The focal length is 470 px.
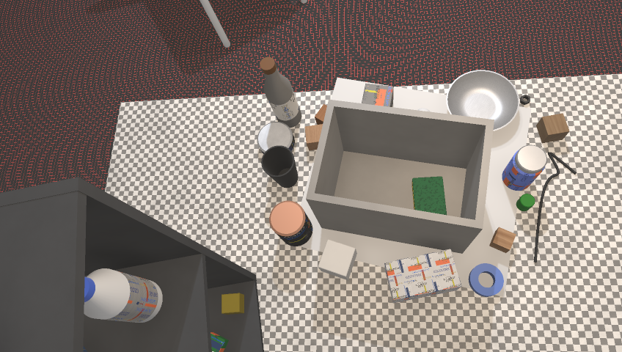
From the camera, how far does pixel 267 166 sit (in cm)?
102.2

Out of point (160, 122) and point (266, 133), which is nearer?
point (266, 133)

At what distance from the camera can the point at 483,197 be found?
30.91 inches

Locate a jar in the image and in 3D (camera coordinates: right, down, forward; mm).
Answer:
[524,167], at (407, -16, 895)

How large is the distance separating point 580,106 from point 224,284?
0.87 meters

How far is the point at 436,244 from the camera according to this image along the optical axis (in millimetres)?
946

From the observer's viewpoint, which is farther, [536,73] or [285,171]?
[536,73]

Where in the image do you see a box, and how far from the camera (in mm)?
[422, 276], 899 mm

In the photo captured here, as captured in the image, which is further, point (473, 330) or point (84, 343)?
point (473, 330)

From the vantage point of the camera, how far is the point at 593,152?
3.290 ft

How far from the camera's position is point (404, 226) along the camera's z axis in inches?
34.13

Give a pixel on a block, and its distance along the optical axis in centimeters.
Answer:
[552,127], 99.0 centimeters

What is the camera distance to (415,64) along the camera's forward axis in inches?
72.10

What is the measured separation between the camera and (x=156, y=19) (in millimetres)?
2102

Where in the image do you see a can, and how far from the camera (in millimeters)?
[275,136], 1089 millimeters

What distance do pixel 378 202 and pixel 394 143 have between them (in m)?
0.14

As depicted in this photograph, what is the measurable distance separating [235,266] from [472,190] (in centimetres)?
46.4

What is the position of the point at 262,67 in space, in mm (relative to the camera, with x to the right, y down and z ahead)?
(-94, -213, 925)

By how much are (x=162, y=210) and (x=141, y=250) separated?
1.560ft

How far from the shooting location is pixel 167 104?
3.957 feet

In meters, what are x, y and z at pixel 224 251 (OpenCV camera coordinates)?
(-0.192, 0.170, 1.050)
